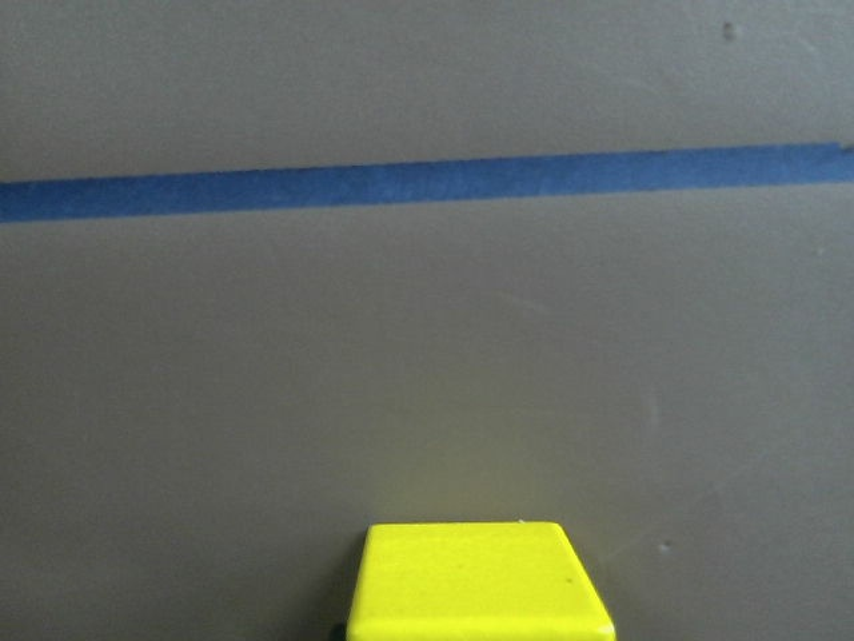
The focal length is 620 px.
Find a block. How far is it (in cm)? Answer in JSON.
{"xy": [437, 581], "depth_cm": 13.1}
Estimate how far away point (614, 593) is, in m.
0.163
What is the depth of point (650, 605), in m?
0.164
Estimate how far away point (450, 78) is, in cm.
15.2
